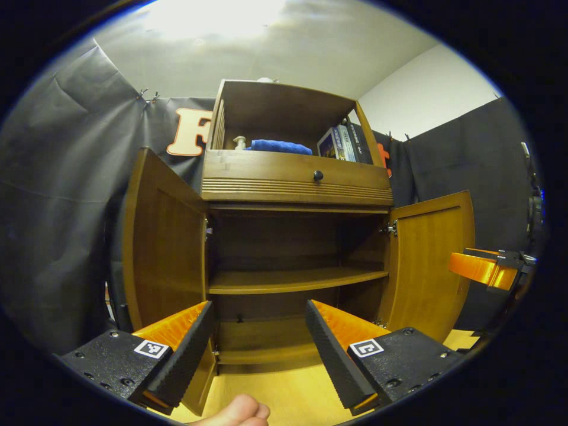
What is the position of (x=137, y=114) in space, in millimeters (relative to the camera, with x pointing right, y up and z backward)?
(-661, 540, -566)

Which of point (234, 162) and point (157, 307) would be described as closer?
point (157, 307)

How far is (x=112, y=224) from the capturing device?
17.81 inches

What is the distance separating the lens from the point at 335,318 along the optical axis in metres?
0.108

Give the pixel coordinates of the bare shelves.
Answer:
(296, 279)

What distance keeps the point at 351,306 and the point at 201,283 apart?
2.174ft

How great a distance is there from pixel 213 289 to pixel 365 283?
21.56 inches

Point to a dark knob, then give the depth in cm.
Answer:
[318, 175], 44.9 cm

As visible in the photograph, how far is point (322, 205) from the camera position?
46.3 centimetres

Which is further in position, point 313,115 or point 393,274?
point 313,115

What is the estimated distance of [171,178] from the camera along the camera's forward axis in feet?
0.674

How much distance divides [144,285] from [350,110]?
0.922 metres

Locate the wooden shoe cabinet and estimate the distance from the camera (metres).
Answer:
[296, 183], 0.447 metres

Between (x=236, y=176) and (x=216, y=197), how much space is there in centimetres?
7.4

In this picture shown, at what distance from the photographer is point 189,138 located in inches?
28.88

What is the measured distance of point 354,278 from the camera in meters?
0.479

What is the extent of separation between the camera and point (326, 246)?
0.813 meters

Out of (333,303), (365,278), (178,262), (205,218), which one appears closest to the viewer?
(178,262)

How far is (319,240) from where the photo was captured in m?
0.807

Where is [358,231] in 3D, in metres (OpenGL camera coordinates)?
(0.291, -0.080, -0.694)

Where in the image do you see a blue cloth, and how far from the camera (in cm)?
[279,146], 48.8 cm
